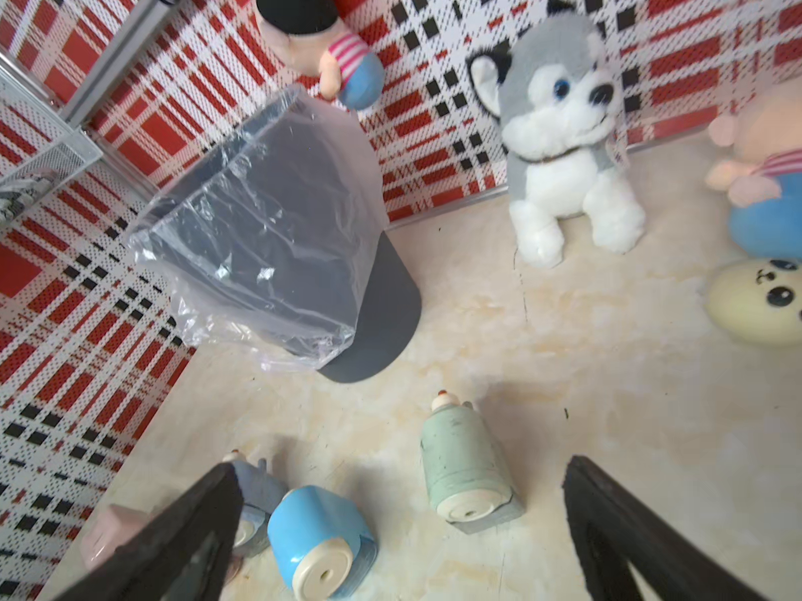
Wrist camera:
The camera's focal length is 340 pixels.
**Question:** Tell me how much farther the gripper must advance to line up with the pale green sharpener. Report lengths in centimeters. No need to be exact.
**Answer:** I'd say 9 centimetres.

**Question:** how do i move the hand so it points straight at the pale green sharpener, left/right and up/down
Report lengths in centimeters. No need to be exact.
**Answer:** Shift 5 centimetres right and 13 centimetres down.

